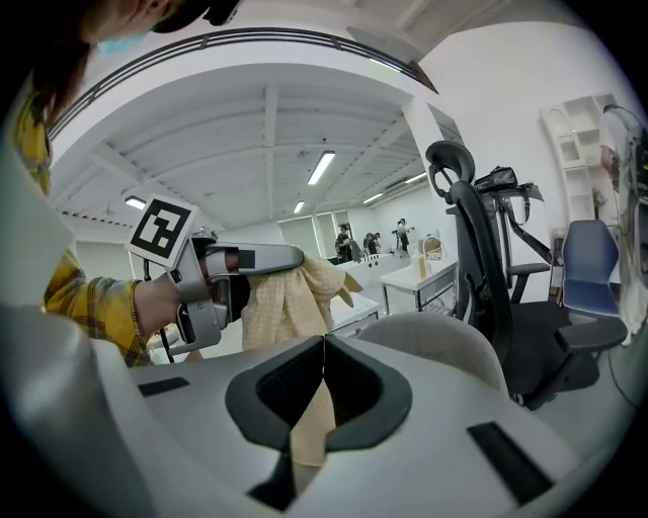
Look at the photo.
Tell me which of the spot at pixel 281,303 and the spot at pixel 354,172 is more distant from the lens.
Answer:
the spot at pixel 354,172
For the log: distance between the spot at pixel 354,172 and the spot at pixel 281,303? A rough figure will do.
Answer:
about 3.8 m
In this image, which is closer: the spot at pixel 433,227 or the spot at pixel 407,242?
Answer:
the spot at pixel 433,227
